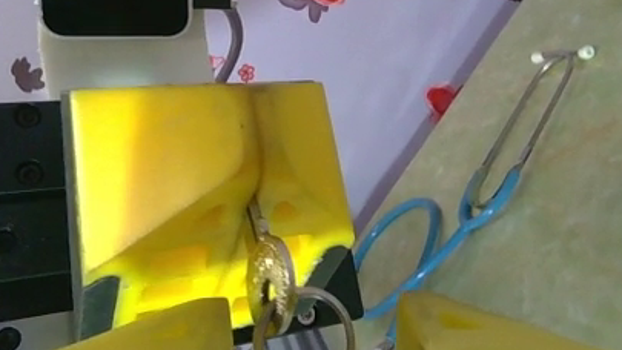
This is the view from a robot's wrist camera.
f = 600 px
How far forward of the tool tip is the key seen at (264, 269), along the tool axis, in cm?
1.0 cm
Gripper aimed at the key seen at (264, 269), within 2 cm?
yes
